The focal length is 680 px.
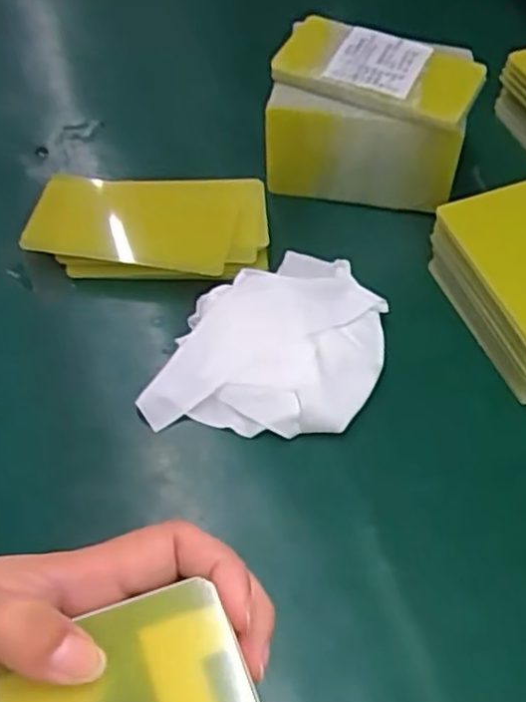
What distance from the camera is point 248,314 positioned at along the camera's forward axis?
0.45 meters

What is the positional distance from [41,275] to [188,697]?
0.36 metres

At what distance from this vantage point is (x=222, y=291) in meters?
0.46

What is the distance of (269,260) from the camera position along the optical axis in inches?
19.88

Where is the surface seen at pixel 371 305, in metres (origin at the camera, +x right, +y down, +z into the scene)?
(0.073, -0.027, 0.464)

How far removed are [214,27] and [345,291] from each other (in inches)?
29.06

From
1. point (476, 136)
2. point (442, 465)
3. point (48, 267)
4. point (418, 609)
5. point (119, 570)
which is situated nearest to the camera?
point (119, 570)

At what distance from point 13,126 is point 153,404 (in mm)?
301

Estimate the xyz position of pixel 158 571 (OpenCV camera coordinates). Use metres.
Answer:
(-0.033, 0.071, 0.213)

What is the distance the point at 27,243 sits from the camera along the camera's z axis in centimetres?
49.1

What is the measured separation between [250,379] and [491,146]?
0.33 metres

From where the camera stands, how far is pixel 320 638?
332mm

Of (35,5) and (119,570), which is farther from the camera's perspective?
(35,5)

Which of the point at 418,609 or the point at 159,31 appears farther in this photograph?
the point at 159,31

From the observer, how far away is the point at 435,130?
0.48 meters

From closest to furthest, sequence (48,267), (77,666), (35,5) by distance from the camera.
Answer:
(77,666), (48,267), (35,5)

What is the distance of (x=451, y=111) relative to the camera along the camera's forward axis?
47.4 cm

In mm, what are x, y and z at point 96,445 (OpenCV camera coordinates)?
(-100, 59, 420)

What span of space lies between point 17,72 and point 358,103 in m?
0.32

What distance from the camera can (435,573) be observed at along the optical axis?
0.36 meters

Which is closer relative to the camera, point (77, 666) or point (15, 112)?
point (77, 666)

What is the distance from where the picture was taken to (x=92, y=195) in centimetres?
51.8

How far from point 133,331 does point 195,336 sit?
0.05 meters
